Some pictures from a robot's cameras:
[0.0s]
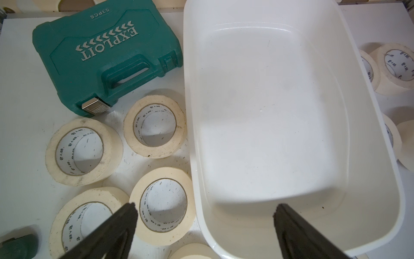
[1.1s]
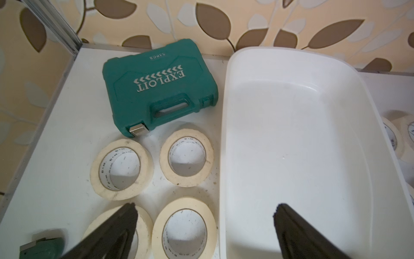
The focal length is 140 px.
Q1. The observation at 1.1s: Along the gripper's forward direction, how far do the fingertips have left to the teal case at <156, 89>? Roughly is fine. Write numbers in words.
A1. eleven inches

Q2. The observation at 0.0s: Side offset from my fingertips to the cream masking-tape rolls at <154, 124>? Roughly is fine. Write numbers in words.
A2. left by four inches

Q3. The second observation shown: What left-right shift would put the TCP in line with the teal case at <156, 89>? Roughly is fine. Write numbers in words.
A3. left by five inches

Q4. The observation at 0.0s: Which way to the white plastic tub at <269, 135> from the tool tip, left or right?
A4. right

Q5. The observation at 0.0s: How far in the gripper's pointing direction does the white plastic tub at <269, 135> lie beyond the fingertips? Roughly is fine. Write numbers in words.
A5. eight inches

